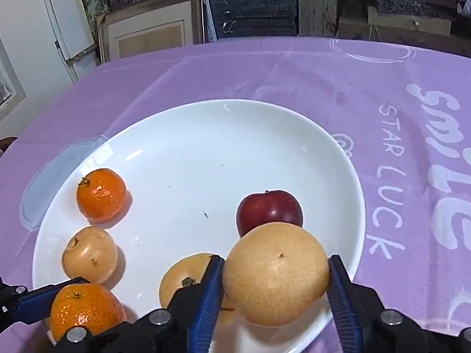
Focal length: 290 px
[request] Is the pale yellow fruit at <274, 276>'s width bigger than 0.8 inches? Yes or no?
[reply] Yes
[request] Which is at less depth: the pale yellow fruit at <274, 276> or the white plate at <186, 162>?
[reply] The pale yellow fruit
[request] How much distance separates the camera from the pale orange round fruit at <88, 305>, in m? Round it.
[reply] 0.12 meters
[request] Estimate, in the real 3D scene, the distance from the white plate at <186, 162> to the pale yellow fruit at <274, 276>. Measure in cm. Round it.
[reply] 19 centimeters
